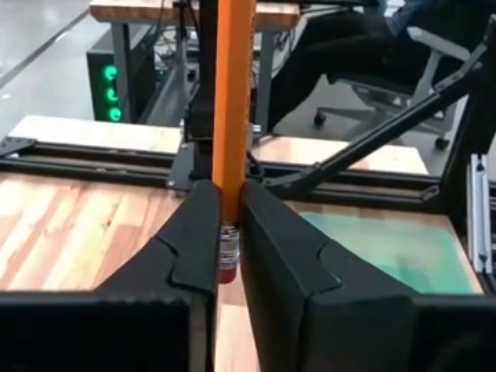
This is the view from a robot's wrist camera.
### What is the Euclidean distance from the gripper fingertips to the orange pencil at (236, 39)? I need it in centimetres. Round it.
roughly 4 centimetres

